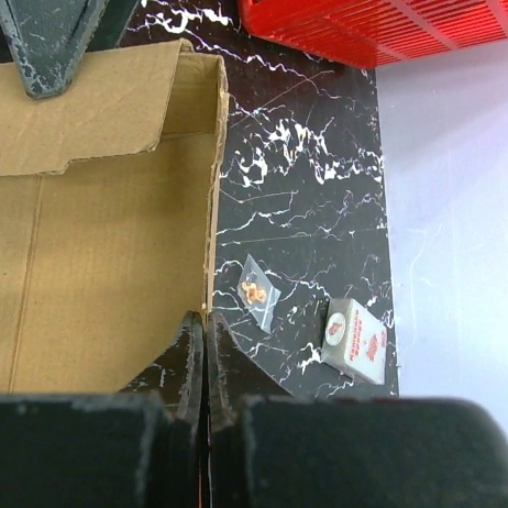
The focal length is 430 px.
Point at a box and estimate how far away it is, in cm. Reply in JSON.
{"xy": [354, 346], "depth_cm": 44.0}
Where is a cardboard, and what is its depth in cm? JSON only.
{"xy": [36, 280], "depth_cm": 19.3}
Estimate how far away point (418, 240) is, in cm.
59.4
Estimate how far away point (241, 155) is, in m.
0.35
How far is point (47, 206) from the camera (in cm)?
19.8
